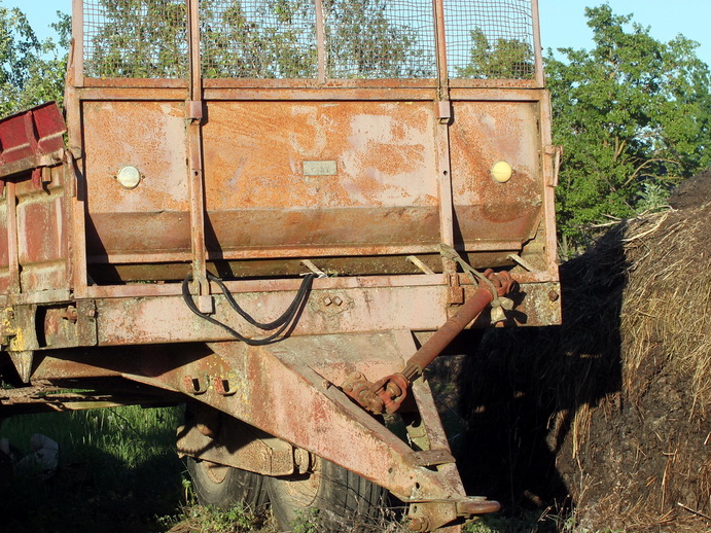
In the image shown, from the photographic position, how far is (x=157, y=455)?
9623 mm

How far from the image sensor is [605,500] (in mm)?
6861

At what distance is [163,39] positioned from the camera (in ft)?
17.5

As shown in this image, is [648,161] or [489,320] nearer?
[489,320]

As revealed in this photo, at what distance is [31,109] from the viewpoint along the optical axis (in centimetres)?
523

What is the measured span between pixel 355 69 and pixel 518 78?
0.85m

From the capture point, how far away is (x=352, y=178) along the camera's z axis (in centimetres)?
559

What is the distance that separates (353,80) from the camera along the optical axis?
5576 mm

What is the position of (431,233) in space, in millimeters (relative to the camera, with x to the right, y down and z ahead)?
(380, -169, 5826)

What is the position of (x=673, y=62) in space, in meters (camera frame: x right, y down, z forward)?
(6.92, -4.47, 25.70)

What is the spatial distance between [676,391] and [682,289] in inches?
23.7

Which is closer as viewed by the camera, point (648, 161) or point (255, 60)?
point (255, 60)

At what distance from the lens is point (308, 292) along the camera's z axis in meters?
5.22

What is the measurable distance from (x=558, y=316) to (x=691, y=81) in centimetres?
2892

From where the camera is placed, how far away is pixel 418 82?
5.67m

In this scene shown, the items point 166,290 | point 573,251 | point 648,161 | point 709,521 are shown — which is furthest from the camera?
point 648,161

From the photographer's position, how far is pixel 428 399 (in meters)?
4.96

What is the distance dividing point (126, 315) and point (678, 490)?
11.8ft

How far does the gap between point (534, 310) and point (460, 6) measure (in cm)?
157

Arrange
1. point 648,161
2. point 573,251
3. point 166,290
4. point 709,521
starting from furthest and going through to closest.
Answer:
point 648,161 > point 573,251 > point 709,521 > point 166,290

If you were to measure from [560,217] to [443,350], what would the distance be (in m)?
19.2

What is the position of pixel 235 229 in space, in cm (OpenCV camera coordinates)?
(-57, -17, 546)
